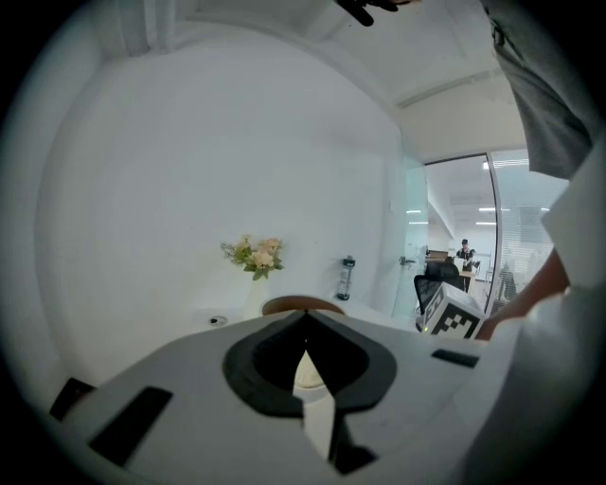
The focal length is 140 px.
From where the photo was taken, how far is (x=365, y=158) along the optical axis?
0.88 m

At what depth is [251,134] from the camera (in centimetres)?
51.6

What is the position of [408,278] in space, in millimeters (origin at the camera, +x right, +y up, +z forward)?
(944, -340, 1102)

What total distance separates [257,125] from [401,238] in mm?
1407

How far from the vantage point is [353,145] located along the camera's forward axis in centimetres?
81.6

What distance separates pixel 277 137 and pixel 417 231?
5.545 ft

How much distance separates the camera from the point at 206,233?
0.47 meters

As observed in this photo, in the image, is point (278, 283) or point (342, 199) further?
point (342, 199)

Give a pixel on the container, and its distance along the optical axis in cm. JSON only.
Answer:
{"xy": [304, 306], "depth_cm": 34.4}

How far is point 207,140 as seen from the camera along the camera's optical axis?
1.425 ft

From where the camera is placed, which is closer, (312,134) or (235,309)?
(235,309)

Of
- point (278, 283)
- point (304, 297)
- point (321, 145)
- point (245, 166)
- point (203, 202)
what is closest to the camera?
point (304, 297)

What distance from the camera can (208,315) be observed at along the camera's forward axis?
0.44 meters

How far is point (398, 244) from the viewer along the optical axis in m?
1.16

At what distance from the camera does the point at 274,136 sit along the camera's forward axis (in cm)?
56.7

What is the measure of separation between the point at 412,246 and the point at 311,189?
4.462 feet

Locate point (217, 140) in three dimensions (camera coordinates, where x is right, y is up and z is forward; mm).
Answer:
(-348, 406, 453)

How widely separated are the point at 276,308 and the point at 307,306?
77 millimetres
